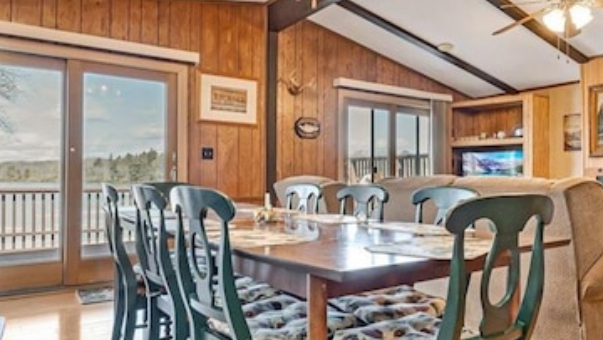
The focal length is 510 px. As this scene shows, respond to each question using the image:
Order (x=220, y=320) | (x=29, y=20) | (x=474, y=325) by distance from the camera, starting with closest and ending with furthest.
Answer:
(x=220, y=320) → (x=474, y=325) → (x=29, y=20)

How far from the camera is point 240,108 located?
18.2ft

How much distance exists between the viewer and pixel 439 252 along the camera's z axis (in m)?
1.51

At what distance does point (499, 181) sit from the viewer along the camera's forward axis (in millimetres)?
2709

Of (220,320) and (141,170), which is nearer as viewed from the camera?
(220,320)

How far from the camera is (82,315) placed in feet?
12.3

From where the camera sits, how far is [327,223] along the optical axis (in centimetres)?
245

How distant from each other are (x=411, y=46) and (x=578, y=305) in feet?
15.0

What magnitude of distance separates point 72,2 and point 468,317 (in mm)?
4121

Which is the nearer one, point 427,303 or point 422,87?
point 427,303

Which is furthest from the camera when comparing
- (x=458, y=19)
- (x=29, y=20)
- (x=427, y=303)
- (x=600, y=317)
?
(x=458, y=19)

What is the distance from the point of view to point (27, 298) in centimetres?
429

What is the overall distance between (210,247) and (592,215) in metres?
1.90

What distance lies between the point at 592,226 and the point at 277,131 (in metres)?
3.93

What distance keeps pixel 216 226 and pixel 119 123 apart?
314 centimetres

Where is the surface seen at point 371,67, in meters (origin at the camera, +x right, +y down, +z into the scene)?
(0.93, -1.34, 6.76)

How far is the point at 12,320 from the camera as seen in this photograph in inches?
144

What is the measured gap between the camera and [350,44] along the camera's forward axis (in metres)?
6.60

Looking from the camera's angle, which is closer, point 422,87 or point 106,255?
point 106,255

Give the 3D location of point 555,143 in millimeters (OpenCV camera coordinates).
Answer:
(3519, -369, 6851)

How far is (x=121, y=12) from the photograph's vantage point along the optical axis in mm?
4889

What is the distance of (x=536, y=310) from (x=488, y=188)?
1.38 m

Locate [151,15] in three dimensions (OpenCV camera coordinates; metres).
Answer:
(-1.39, -1.45, 5.05)
